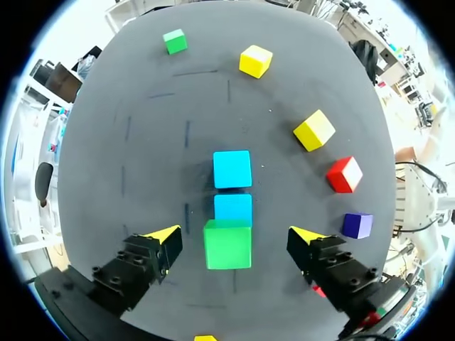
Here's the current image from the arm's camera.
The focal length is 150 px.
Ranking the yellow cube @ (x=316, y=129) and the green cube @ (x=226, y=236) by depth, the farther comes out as the yellow cube.
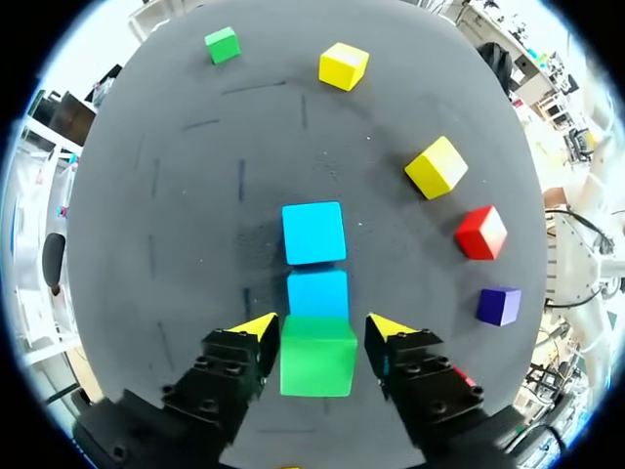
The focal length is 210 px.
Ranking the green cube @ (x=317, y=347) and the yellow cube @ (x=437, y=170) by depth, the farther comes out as the yellow cube.
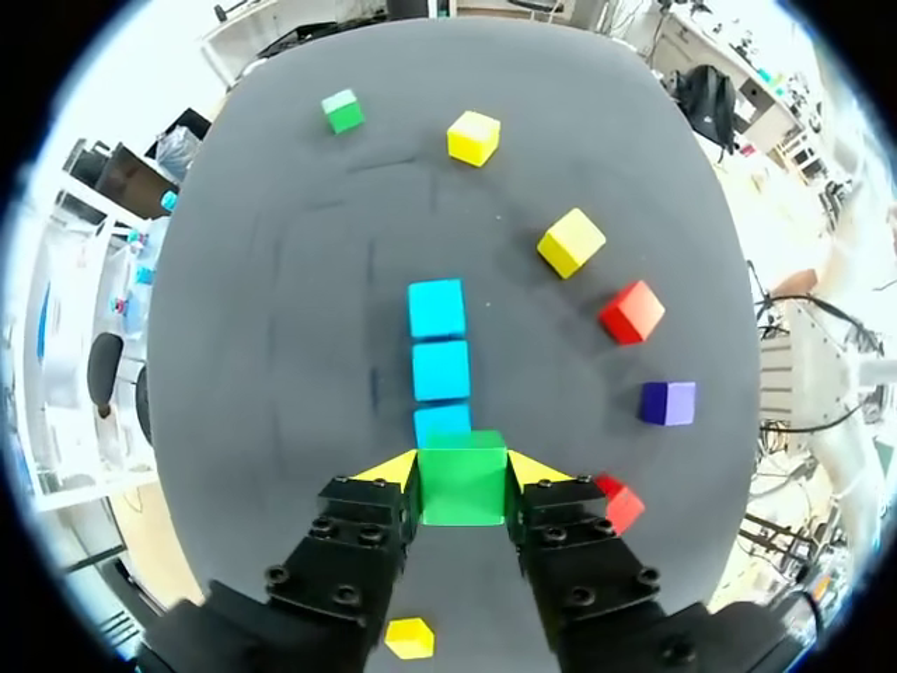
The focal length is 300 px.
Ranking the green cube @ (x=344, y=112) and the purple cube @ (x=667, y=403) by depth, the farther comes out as the green cube.
